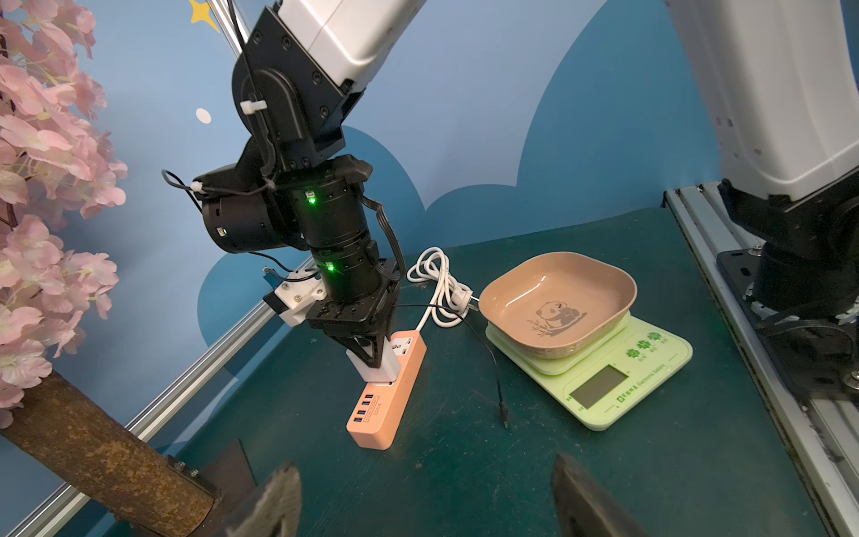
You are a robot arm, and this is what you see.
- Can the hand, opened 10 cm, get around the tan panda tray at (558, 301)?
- No
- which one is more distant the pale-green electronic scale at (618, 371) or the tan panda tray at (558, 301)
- The tan panda tray
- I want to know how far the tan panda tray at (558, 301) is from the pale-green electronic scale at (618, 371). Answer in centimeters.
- 9.6 cm
